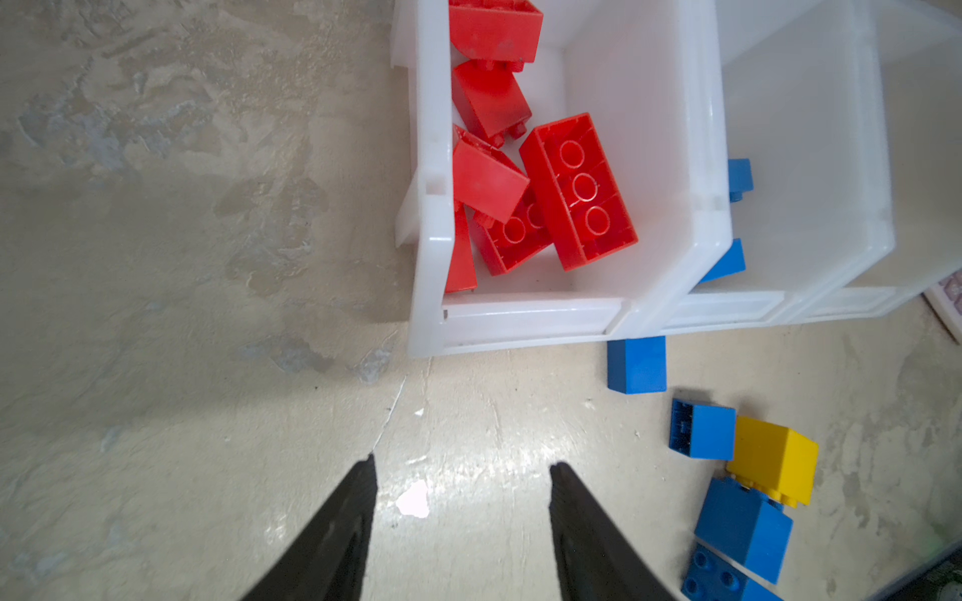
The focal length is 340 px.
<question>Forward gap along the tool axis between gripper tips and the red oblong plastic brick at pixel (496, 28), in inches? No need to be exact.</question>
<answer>5in.</answer>
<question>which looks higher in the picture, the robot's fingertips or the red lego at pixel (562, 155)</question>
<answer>The red lego at pixel (562, 155).</answer>
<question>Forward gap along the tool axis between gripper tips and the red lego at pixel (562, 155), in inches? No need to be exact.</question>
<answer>4in.</answer>
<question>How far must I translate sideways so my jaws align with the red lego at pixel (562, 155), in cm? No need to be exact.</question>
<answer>5cm right.</answer>
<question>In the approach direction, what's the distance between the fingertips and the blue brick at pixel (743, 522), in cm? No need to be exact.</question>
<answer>6cm.</answer>
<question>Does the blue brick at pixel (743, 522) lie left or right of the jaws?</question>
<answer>Right.</answer>
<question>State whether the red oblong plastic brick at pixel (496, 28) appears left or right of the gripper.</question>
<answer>Right.</answer>
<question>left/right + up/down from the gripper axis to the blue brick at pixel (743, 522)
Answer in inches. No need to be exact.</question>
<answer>7in right, 5in down.</answer>
